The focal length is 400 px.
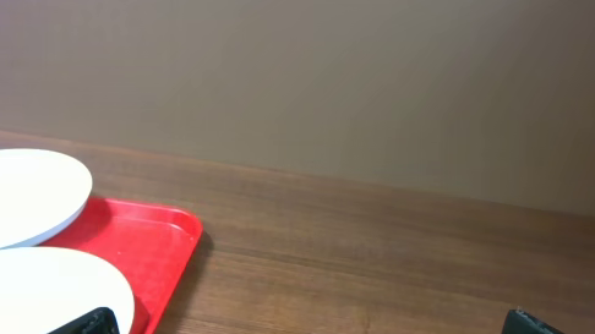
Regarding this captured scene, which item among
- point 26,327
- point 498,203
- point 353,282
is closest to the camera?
point 26,327

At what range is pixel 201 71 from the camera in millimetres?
583

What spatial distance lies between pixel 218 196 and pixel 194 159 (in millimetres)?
125

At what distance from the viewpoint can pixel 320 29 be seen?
54.5cm

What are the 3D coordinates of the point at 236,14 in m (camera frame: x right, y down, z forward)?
(-0.081, -0.207, 0.547)

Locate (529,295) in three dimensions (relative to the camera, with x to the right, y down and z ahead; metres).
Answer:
(0.248, 0.138, 0.410)

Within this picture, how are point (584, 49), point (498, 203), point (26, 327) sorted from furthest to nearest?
point (498, 203) > point (584, 49) > point (26, 327)

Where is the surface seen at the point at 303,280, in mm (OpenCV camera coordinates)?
(6, 113, 389)

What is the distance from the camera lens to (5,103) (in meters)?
0.63

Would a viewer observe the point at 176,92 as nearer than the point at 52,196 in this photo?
No

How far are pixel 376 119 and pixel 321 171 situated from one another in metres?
0.12

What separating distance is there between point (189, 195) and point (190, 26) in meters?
0.23

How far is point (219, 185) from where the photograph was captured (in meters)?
0.55

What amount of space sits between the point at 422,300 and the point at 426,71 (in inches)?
12.62

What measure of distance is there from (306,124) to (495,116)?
0.902 ft

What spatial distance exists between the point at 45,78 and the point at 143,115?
15.2 centimetres

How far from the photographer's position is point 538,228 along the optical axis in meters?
0.56

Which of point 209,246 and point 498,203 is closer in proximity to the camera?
point 209,246

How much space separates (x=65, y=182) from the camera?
0.46 metres

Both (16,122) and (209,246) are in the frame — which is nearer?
(209,246)

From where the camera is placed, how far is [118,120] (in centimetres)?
62.4

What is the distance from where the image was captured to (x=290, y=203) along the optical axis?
530mm

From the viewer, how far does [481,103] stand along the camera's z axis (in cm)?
56.4
